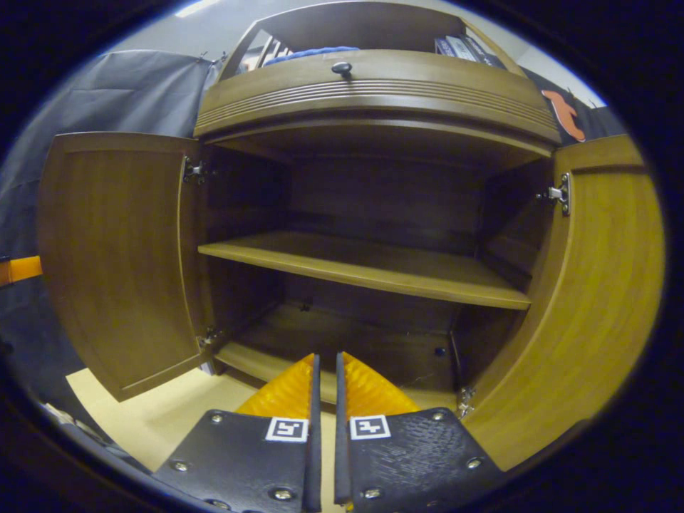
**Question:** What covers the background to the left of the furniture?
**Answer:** Dark fabric or sheeting hangs in the background on the left.

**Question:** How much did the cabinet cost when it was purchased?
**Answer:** The purchase price of the cabinet cannot be determined from the photo.

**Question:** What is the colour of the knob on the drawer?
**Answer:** Black.

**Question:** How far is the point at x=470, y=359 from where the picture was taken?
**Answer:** I'd say 384 mm.

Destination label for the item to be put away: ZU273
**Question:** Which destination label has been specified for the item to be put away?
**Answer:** ZU273.

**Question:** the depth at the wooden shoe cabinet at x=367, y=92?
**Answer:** Depth: 200 mm.

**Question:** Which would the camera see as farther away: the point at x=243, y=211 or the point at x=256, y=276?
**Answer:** I think the point at x=256, y=276.

